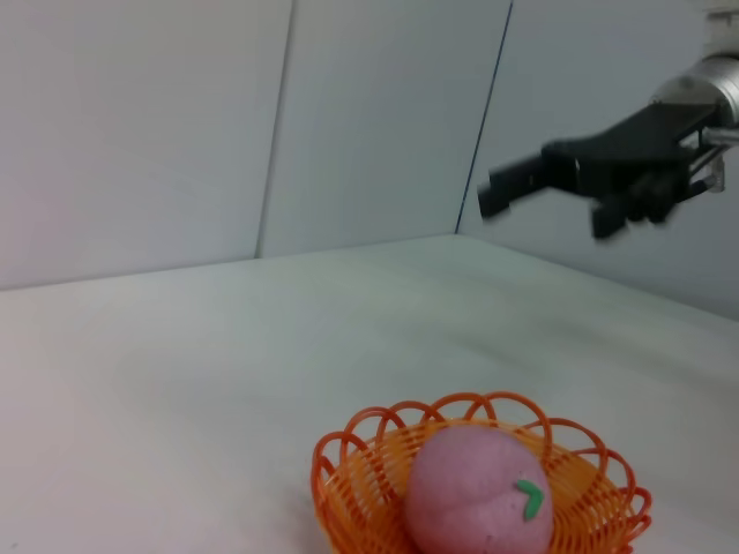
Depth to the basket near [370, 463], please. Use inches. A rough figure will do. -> 13 inches
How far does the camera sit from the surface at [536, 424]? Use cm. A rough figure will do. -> 38 centimetres
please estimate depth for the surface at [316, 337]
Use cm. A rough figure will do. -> 52 centimetres
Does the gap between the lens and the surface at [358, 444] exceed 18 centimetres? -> yep
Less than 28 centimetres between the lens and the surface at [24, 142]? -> nope
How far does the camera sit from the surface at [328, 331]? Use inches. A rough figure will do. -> 21 inches
